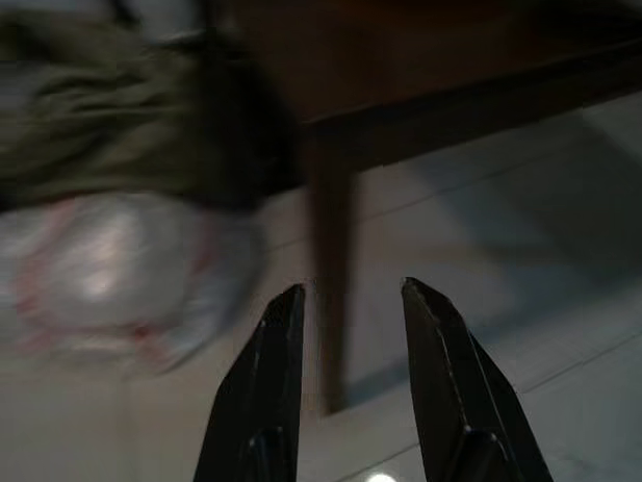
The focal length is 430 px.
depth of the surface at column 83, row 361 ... 0.857 metres
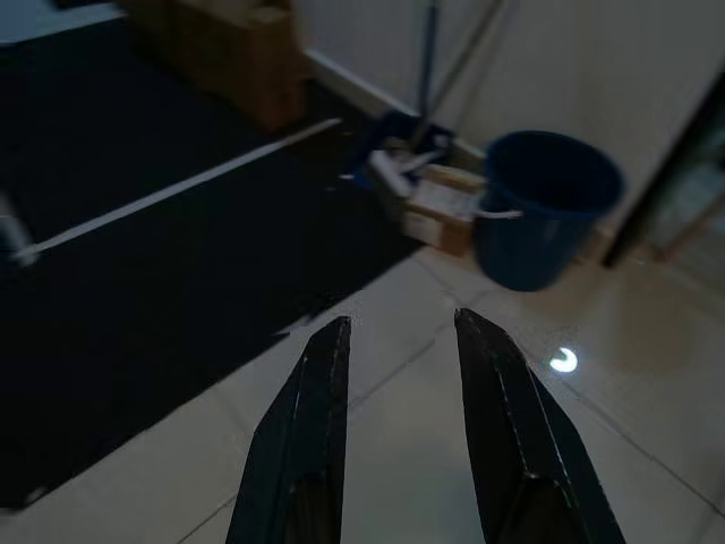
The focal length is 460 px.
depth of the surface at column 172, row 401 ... 0.858 metres
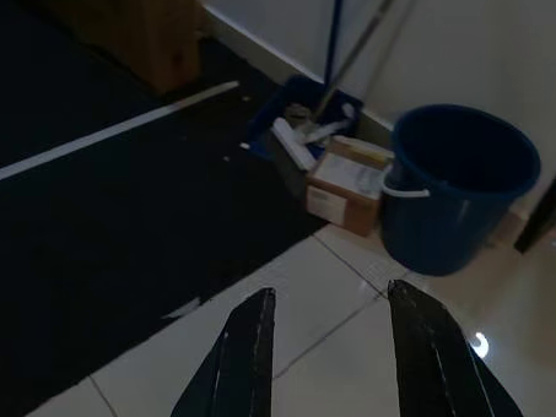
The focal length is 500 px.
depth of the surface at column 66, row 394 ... 0.831 metres
